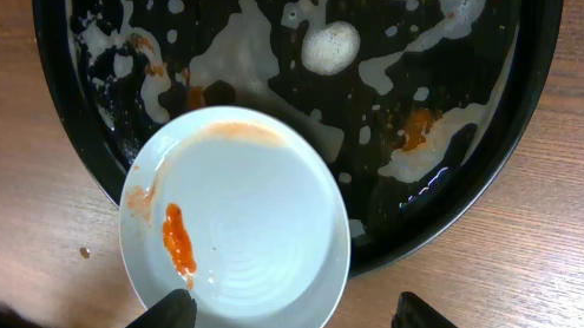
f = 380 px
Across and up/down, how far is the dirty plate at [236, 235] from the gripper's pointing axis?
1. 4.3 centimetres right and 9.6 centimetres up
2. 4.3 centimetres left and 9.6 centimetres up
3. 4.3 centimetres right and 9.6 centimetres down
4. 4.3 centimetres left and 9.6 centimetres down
4
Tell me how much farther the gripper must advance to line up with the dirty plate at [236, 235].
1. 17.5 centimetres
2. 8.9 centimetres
1
